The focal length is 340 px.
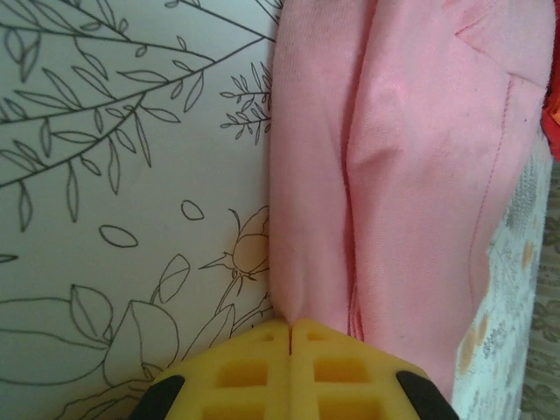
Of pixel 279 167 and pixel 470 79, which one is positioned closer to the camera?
pixel 279 167

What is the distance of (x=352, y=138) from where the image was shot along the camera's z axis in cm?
9.5

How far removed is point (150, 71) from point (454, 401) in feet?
0.926

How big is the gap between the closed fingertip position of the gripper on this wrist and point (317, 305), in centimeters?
1.1

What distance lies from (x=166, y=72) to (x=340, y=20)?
1.96 inches

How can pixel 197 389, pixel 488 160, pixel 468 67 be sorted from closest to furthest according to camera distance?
pixel 197 389 < pixel 468 67 < pixel 488 160

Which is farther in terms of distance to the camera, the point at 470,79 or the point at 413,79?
the point at 470,79

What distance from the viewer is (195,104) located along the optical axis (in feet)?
0.228

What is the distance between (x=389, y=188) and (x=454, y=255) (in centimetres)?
7.0

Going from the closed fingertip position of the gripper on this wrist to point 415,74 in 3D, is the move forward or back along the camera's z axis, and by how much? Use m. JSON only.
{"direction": "forward", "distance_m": 0.019}

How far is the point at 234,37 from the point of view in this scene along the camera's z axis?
0.075 m

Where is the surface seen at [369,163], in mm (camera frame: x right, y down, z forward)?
(25, -14, 98)

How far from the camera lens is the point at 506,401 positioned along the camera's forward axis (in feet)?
1.366

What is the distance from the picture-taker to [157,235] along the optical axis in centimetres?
6.7

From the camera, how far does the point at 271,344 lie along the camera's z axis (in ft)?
0.249

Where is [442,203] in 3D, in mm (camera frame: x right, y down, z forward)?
(64, -3, 137)

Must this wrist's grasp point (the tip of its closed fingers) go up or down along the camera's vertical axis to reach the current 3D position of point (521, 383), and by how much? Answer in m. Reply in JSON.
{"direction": "down", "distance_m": 0.226}

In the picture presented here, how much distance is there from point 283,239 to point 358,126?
0.038 metres

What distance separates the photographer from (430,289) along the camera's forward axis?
13.8 centimetres

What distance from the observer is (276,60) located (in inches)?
3.24

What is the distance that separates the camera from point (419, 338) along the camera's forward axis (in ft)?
0.451

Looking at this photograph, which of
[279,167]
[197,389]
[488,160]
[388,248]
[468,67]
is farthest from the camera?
[488,160]

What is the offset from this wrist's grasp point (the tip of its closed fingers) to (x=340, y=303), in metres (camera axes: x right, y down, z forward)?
(0.016, -0.006, 0.009)

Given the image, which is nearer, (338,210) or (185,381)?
(185,381)

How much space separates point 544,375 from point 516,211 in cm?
37.1

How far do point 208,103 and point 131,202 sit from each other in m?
0.026

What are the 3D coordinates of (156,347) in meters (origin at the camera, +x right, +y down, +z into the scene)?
(-0.026, 0.028, 0.069)
